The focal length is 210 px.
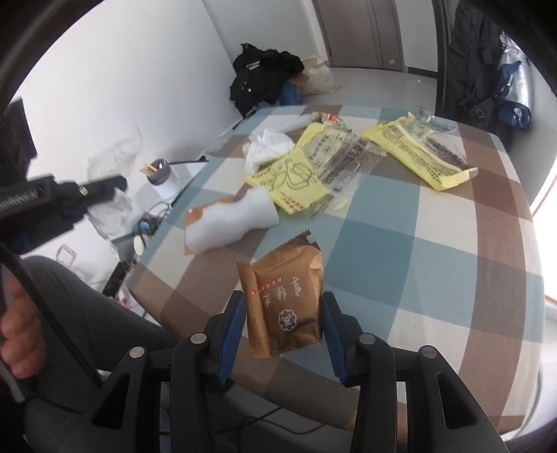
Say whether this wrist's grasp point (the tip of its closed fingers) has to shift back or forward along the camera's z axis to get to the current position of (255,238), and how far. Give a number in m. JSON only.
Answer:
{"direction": "forward", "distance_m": 0.071}

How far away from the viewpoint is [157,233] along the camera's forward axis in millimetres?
249

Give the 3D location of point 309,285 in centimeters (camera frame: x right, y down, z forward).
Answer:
(1.4, 2.4, 11.7)

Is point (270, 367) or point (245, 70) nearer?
point (270, 367)

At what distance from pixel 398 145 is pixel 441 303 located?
179 millimetres

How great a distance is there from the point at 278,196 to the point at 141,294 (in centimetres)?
18.9

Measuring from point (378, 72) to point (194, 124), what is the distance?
1.86 m

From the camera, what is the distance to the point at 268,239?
0.641 ft

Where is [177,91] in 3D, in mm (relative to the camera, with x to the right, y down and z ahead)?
(-536, -757, 784)

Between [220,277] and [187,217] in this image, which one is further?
[187,217]

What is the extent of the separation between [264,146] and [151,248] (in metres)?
0.19

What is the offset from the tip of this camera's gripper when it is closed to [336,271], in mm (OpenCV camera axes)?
(39, -13, 32)

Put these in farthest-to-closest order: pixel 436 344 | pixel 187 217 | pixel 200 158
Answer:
pixel 200 158, pixel 187 217, pixel 436 344

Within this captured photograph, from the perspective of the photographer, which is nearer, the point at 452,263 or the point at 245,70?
the point at 452,263

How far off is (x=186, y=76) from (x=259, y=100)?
0.43 m

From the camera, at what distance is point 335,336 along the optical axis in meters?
0.08

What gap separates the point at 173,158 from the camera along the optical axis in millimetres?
935

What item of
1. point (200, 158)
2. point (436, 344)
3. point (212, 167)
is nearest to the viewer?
point (436, 344)

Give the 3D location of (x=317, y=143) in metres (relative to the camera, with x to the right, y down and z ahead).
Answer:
(0.038, -0.113, 0.227)

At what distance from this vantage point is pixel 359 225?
17.6 cm

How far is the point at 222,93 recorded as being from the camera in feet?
3.32

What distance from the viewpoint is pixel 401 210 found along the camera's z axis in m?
0.17

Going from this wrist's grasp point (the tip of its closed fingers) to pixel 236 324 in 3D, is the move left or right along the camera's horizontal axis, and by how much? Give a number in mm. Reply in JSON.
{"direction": "left", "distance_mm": 23}

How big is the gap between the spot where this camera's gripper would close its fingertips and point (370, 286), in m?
0.07

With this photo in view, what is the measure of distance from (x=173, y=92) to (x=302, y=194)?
1.07 meters

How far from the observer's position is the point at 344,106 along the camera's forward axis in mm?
292

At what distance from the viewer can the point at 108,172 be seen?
12.6 centimetres
